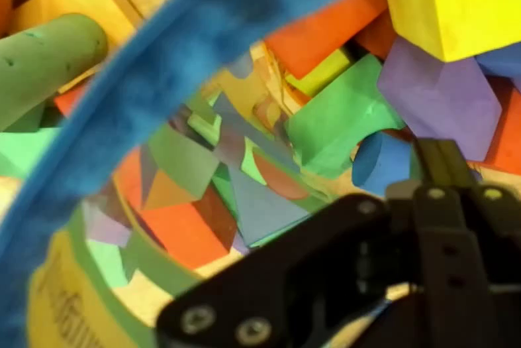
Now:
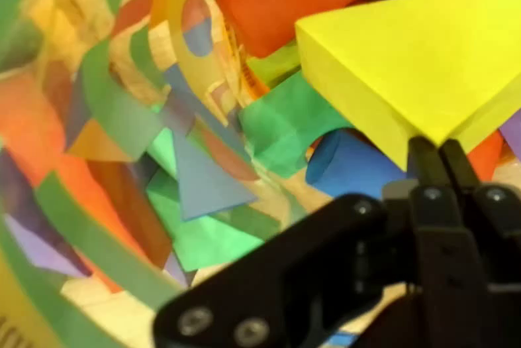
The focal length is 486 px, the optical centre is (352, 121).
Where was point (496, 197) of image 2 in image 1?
on the gripper
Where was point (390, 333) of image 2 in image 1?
on the gripper
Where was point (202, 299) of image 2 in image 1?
on the gripper
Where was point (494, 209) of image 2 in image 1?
on the gripper
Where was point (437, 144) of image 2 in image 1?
moved
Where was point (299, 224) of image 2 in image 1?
on the gripper
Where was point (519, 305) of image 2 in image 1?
on the gripper
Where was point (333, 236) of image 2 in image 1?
on the gripper
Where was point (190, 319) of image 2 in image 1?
on the gripper
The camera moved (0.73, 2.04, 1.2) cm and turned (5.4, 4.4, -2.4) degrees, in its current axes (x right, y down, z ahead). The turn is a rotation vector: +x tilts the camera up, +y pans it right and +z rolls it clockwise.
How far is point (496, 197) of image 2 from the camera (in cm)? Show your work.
Same point in image 1: it moves with the camera, so can't triangulate
Depth by eye ≈ 12.5 cm
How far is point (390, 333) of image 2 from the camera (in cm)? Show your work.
Same point in image 1: it moves with the camera, so can't triangulate
Depth by eye ≈ 8.4 cm
